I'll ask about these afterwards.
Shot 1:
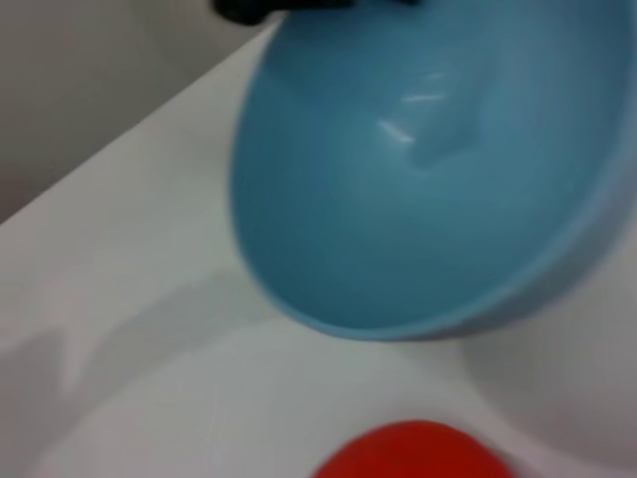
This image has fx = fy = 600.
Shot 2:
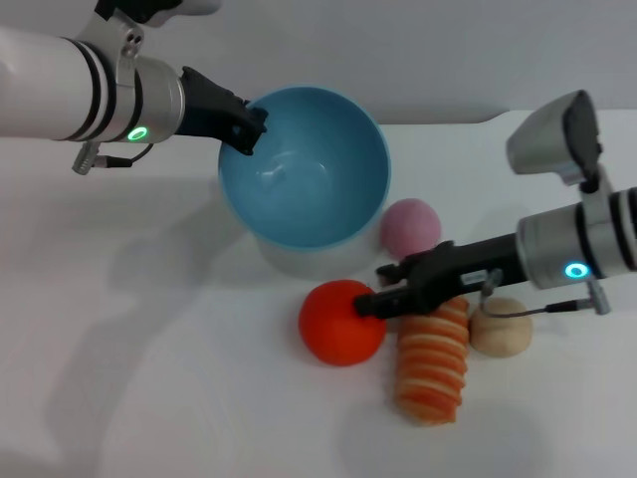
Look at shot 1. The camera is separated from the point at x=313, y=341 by 14.0 in.
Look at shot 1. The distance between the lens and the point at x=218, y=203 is 19.3 in.
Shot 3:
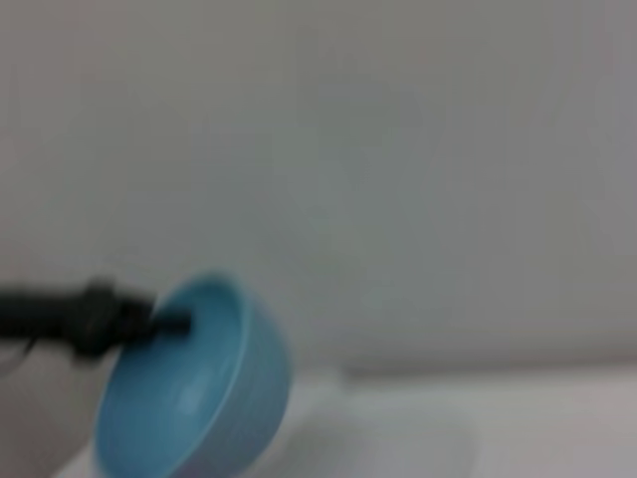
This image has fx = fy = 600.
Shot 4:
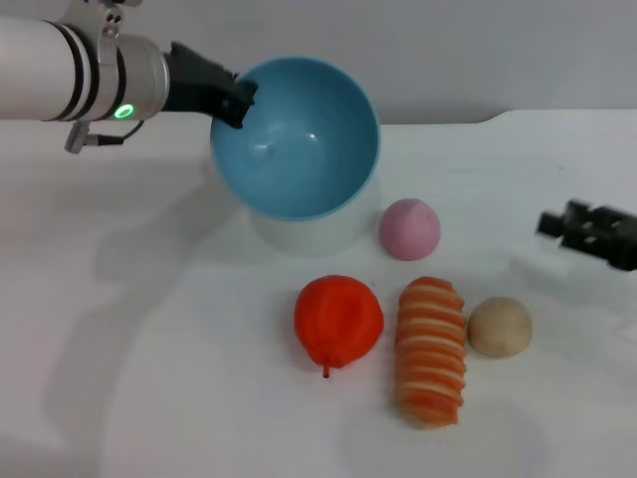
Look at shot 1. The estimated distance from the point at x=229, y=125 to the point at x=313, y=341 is 11.1 in.
